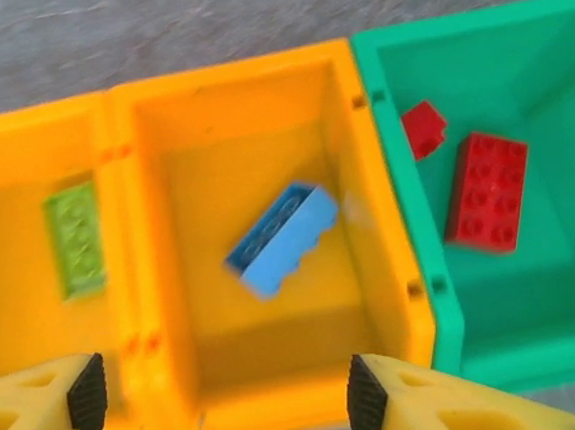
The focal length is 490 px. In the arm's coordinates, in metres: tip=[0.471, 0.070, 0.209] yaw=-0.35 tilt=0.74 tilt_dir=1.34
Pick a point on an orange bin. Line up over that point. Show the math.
Orange bin: pixel (215, 139)
Spot straight below the gripper: (262, 347)
Gap right in the image ≈ -0.026 m
Gap up in the image ≈ 0.121 m
Image right, in the arm's axes = (cos(yaw), sin(yaw)) = (cos(-0.35), sin(-0.35)) = (0.939, -0.343)
Image up, in the arm's axes = (-sin(yaw), cos(yaw)) = (0.343, 0.939)
Move = gap right × image right + gap up × image up = -0.026 × (0.939, -0.343) + 0.121 × (0.343, 0.939) = (0.017, 0.123) m
New position = tip + move = (0.471, 0.070) + (0.017, 0.123) = (0.488, 0.193) m
Length of the move = √(0.017² + 0.123²) = 0.124 m
Lined up to begin with (within 0.02 m)? 0.124 ≥ 0.02, so no
